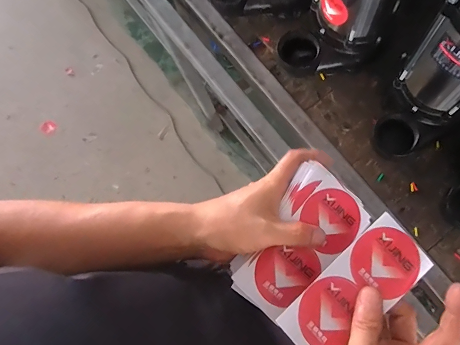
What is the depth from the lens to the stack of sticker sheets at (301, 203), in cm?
36.4
